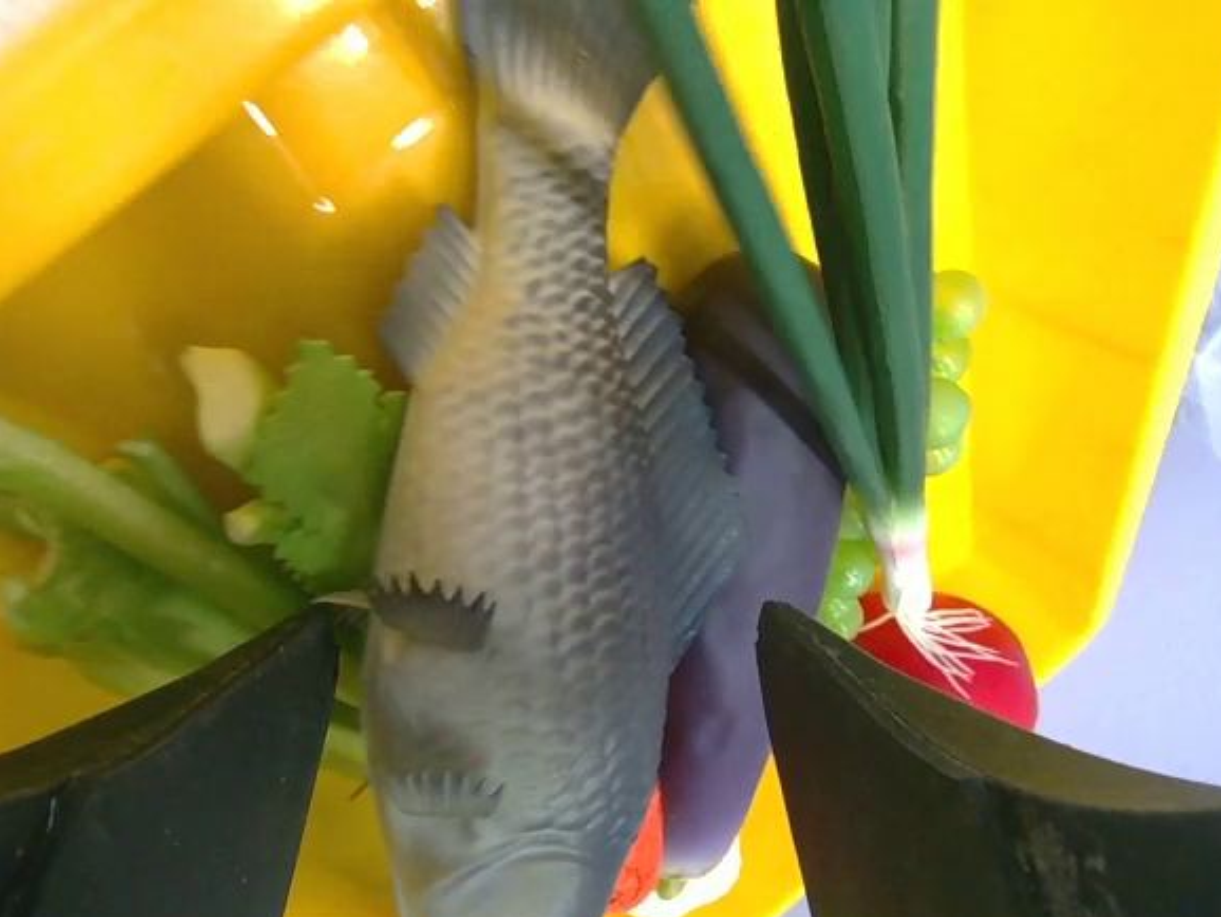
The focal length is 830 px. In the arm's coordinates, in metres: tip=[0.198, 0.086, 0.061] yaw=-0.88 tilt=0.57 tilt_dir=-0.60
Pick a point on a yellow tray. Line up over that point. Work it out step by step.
Yellow tray: pixel (1099, 254)
Where the gripper would land: (542, 621)
Offset right in the picture ~ 0.159 m
Offset up in the picture ~ 0.029 m
Picture right, in the arm's axes = (cos(yaw), sin(yaw)) = (cos(-0.88), sin(-0.88)) = (0.637, -0.771)
Picture up, in the arm's axes = (-sin(yaw), cos(yaw)) = (0.771, 0.637)
Move = offset right * picture right + offset up * picture up = 0.159 * (0.637, -0.771) + 0.029 * (0.771, 0.637) = (0.124, -0.104) m
New position = tip + move = (0.198, 0.086) + (0.124, -0.104) = (0.322, -0.018) m
Distance to move = sqrt(0.124**2 + (-0.104)**2) = 0.162 m
Lined up before moving (within 0.02 m)? 0.162 >= 0.02, so no
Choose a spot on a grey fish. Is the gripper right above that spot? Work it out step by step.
Grey fish: pixel (531, 529)
Where the gripper would land: (542, 621)
Offset right in the picture ~ -0.002 m
Offset up in the picture ~ 0.025 m
Picture right, in the arm's axes = (cos(yaw), sin(yaw)) = (cos(-0.88), sin(-0.88)) = (0.637, -0.771)
Picture up, in the arm's axes = (-sin(yaw), cos(yaw)) = (0.771, 0.637)
Move = offset right * picture right + offset up * picture up = -0.002 * (0.637, -0.771) + 0.025 * (0.771, 0.637) = (0.018, 0.017) m
New position = tip + move = (0.198, 0.086) + (0.018, 0.017) = (0.216, 0.103) m
Distance to move = sqrt(0.018**2 + 0.017**2) = 0.025 m
Lined up (within 0.02 m)? 0.025 >= 0.02, so no
